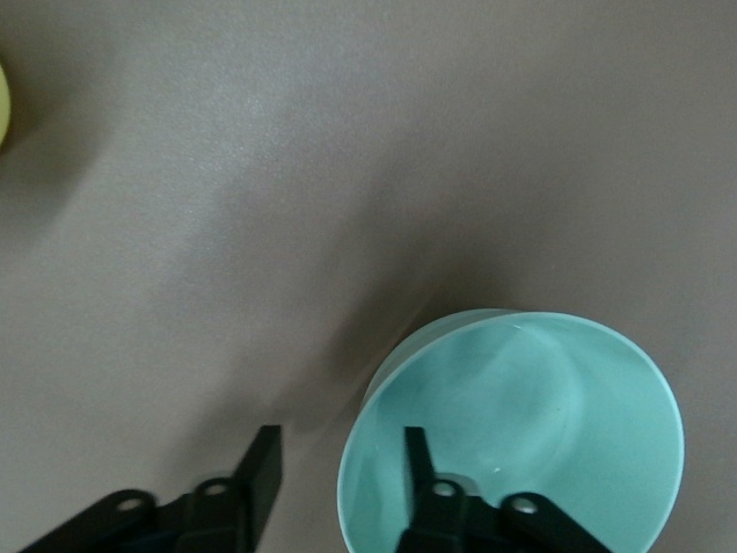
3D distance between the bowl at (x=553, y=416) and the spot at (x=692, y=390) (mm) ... 66
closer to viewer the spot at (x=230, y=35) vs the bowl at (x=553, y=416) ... spot at (x=230, y=35)
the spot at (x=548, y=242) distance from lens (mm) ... 173
